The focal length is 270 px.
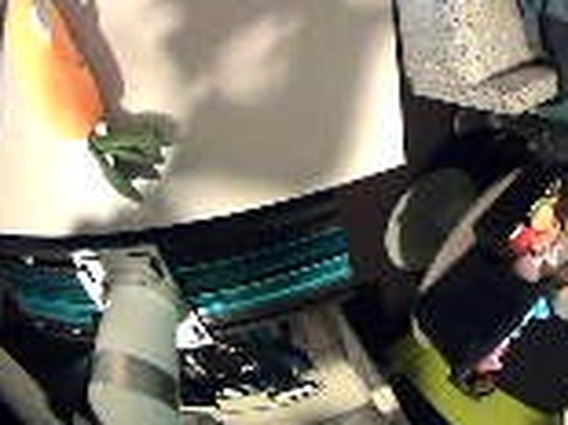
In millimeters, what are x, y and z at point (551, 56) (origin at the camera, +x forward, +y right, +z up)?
(501, 854, 412)

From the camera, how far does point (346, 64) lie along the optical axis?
0.247 m

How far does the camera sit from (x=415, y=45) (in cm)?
78.1

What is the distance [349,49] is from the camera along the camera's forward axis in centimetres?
23.9

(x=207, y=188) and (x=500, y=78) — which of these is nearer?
(x=207, y=188)

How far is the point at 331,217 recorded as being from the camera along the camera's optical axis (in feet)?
1.266

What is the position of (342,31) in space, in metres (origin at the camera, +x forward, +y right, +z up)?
(0.228, 0.051, 0.176)

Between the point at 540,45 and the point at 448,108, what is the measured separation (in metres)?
0.602

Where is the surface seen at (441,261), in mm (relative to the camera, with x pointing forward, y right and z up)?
(866, 491, -202)

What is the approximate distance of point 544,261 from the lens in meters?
0.809

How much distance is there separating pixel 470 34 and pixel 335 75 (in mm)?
638

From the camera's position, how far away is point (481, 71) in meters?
0.597

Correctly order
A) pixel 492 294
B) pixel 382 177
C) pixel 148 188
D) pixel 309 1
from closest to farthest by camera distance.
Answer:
pixel 309 1
pixel 148 188
pixel 492 294
pixel 382 177

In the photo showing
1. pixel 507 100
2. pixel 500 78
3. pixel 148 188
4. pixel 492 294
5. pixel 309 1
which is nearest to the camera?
pixel 309 1

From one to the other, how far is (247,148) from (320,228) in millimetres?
164

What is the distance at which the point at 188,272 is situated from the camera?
39.1 cm

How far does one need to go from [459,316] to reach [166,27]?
0.947 m

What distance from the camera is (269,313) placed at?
45.0 centimetres

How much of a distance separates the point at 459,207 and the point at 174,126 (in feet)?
5.197

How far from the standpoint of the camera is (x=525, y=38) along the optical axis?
558 millimetres

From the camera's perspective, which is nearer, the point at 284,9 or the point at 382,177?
the point at 284,9

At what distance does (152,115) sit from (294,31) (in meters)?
0.158
